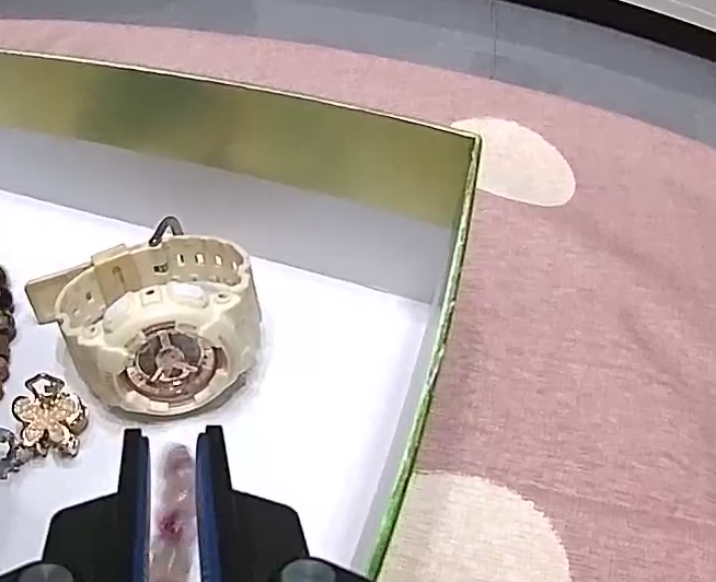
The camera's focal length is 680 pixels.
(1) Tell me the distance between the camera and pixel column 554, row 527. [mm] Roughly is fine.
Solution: 192 mm
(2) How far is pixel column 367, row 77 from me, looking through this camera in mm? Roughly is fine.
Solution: 345 mm
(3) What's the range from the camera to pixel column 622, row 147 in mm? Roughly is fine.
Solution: 337 mm
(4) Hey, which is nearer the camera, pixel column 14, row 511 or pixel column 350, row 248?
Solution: pixel column 14, row 511
